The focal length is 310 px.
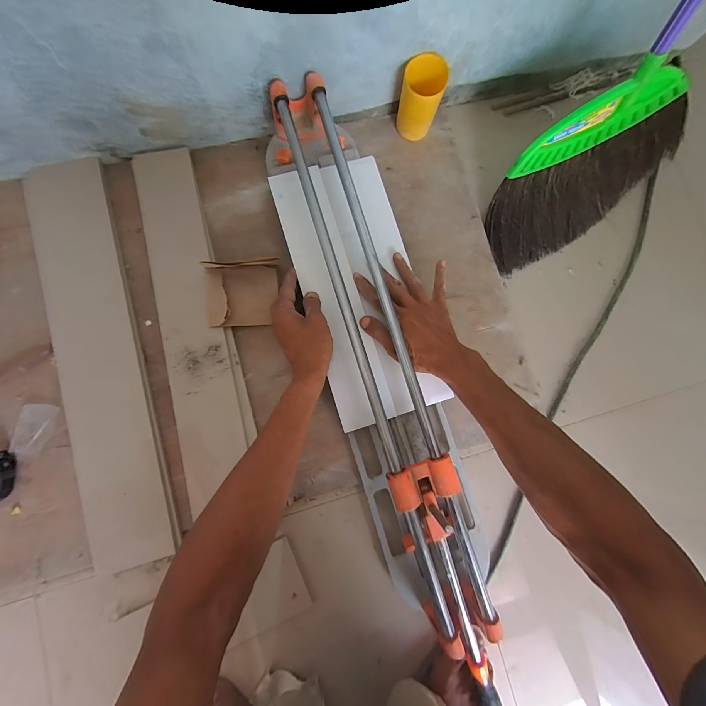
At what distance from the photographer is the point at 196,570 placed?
0.265 metres

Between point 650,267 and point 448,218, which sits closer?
point 448,218

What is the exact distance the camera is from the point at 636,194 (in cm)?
55.3

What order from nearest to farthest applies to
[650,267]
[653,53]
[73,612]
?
1. [653,53]
2. [73,612]
3. [650,267]

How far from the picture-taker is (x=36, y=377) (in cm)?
43.7

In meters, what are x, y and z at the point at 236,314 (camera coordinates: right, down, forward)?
(-0.174, -0.057, 0.458)

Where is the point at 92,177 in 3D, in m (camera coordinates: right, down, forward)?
(-0.403, -0.271, 0.474)

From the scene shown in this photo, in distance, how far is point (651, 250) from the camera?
618 millimetres

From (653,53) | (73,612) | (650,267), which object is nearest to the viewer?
(653,53)

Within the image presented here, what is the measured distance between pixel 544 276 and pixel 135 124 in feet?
2.272

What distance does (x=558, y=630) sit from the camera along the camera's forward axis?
2.595ft

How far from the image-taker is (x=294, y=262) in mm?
457

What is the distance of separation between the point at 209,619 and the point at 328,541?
0.230 m

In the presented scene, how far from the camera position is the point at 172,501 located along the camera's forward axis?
42.8cm

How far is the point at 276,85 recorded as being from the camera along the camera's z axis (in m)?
0.424

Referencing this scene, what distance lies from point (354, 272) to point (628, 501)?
15.79 inches

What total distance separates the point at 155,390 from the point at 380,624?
0.478 metres

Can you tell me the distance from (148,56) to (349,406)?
0.507 meters

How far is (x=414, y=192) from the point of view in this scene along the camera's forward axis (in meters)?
0.528

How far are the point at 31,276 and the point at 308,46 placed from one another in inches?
20.55

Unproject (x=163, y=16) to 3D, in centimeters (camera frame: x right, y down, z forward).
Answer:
(-21.2, -37.5, 34.2)

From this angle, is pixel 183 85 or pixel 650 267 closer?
pixel 183 85

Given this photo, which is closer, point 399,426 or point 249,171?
point 399,426
